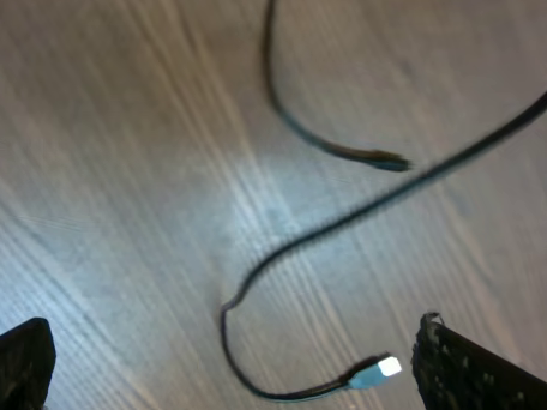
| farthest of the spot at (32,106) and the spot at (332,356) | The spot at (332,356) |
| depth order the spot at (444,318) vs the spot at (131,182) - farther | The spot at (444,318) |
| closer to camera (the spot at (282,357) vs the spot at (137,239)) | The spot at (137,239) |
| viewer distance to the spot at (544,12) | 28.1 cm |
